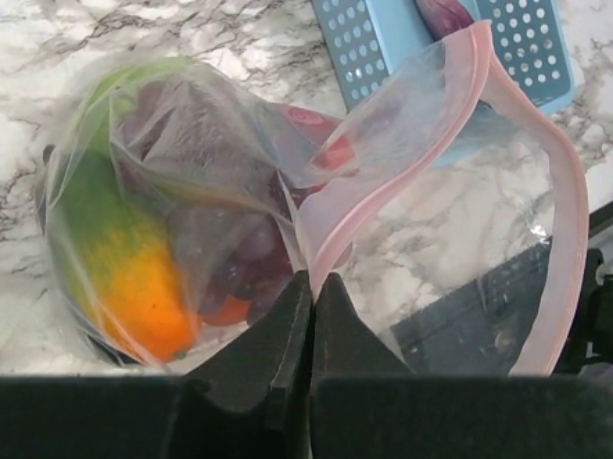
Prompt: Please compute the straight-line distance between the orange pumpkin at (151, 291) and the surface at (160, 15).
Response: I'd say 23.8 centimetres.

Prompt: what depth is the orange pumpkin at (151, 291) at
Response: Its depth is about 25.8 centimetres.

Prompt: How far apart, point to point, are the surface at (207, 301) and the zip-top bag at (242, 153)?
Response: The distance is about 7.1 centimetres.

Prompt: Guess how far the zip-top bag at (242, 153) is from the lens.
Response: 24.5 centimetres.

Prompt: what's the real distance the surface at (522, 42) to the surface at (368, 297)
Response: roughly 29.3 centimetres

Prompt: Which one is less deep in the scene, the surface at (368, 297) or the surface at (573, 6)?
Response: The surface at (368, 297) is nearer the lens.

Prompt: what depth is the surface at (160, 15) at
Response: That's 40.3 centimetres.

